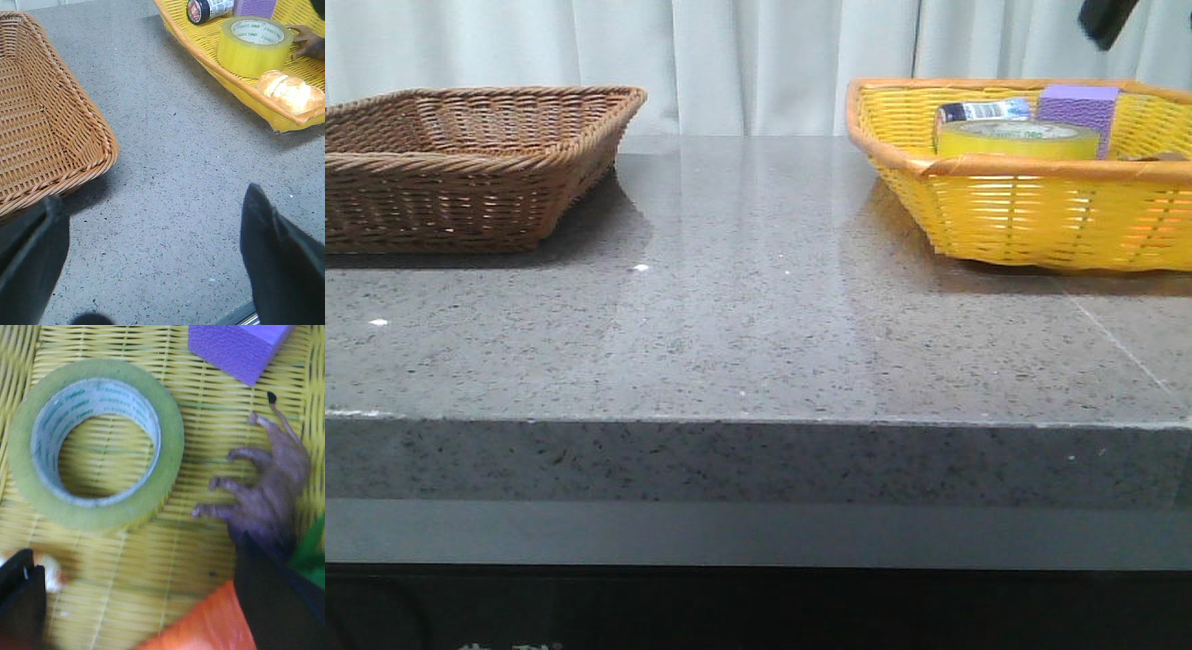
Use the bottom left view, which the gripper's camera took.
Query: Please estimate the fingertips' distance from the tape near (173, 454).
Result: 4.0 inches
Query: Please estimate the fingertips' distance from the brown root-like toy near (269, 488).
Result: 5.2 inches
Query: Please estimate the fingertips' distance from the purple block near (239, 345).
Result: 6.9 inches
